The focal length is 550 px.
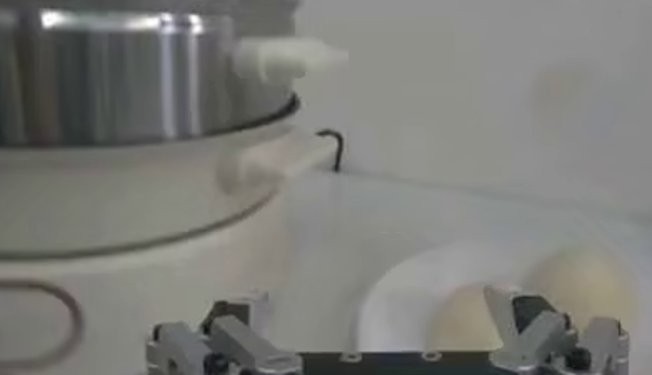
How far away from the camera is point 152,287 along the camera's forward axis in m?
0.282

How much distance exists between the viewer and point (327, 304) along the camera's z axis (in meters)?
0.381

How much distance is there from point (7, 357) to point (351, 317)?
0.669 feet

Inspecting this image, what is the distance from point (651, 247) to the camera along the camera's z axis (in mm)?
593

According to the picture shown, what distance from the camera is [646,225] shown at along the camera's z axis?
599 millimetres

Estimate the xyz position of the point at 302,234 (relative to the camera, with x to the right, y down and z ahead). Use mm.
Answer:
(-21, 43, 508)

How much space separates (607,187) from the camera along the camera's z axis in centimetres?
60.0

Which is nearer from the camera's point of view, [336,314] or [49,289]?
[49,289]

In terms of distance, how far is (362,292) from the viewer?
408 mm

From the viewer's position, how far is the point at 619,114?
1.881ft

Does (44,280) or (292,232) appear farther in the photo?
(292,232)

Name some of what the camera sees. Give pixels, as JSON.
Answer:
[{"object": "baozi", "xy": [582, 284]}, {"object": "steamer", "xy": [49, 59]}]

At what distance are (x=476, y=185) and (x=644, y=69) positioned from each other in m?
0.219

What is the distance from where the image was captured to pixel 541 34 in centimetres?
57.7

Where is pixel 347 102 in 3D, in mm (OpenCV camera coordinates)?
(27, -104, 670)

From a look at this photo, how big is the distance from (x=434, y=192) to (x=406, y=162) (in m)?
0.050

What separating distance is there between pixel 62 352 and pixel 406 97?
1.565ft

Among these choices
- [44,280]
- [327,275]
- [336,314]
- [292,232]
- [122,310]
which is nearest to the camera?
[44,280]
